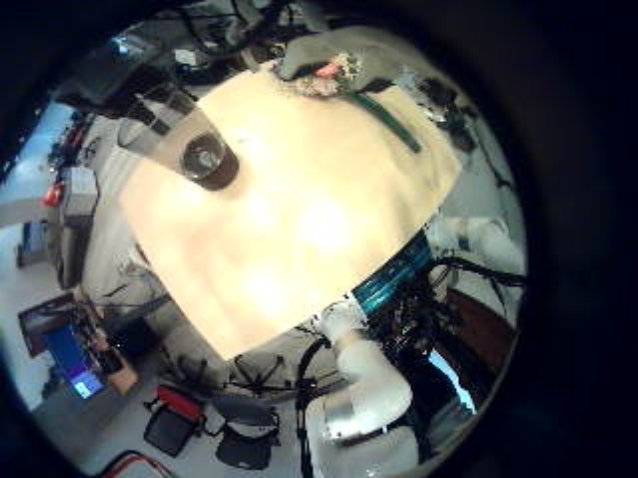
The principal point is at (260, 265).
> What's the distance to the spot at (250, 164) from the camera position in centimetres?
About 32.5 cm.
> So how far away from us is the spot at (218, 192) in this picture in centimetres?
About 35.2 cm.
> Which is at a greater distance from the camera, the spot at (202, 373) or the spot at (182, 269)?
The spot at (202, 373).
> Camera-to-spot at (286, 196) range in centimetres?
About 32.7 cm.
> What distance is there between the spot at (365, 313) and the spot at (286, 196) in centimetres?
About 42.4 cm.
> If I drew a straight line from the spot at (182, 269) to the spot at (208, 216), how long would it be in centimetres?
About 17.7 cm.
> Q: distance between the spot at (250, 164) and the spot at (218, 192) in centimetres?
About 10.7 cm.
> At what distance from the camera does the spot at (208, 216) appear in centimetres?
About 36.8 cm.
